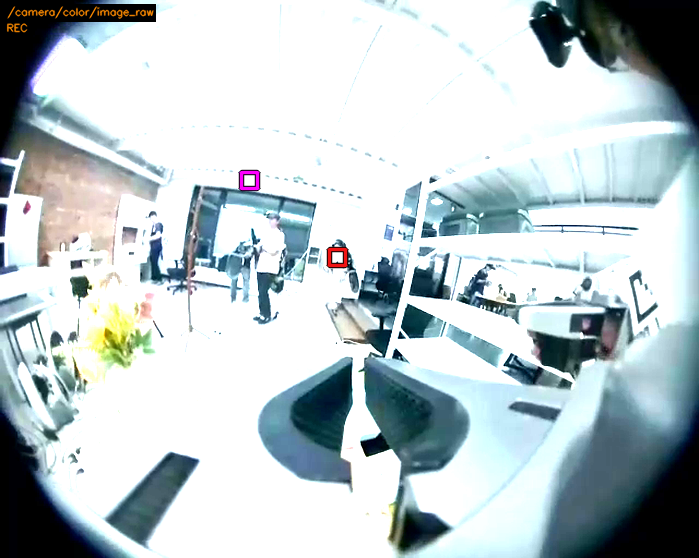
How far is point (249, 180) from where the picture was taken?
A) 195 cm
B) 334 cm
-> B) 334 cm
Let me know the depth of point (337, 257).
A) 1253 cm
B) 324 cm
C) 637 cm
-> B) 324 cm
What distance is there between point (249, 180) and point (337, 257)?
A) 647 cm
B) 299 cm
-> B) 299 cm
